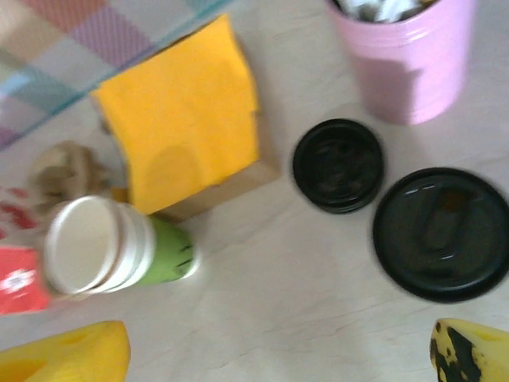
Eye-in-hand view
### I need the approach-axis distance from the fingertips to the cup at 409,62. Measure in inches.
8.1 in

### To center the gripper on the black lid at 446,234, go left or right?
right

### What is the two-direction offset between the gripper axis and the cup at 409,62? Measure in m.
0.099 m right, 0.059 m up

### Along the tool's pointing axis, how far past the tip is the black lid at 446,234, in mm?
113 mm

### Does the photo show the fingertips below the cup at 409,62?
yes

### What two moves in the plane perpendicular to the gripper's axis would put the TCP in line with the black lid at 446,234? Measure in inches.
4.1 in right, 1.3 in down

